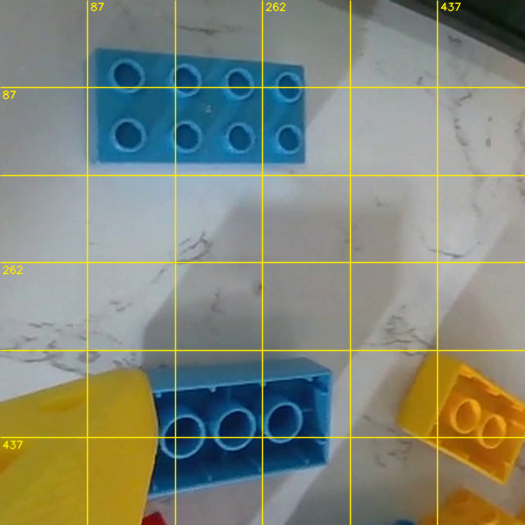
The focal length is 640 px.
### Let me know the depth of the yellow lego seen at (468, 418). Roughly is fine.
Looks like 244mm.

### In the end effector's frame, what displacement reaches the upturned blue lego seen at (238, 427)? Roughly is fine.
36mm to the left, 84mm down and 69mm forward from the fingertips.

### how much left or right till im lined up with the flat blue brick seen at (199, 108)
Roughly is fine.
47mm to the left to line up with the flat blue brick seen at (199, 108).

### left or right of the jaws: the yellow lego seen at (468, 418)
That's right.

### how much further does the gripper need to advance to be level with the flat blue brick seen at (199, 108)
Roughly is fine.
Approximately 108mm.

